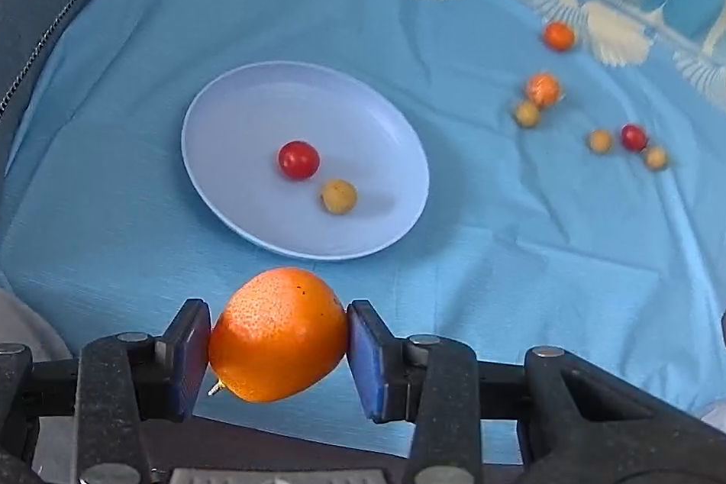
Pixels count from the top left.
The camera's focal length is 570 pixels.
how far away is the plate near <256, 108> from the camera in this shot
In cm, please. 47.8 centimeters.
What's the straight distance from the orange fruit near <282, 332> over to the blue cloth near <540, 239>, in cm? 39.9 centimeters.
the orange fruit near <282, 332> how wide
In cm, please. 3.5 centimeters.
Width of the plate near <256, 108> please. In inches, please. 7.8 inches.
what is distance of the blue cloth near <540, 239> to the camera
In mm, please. 459 millimeters.
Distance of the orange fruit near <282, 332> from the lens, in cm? 13.0 centimeters.
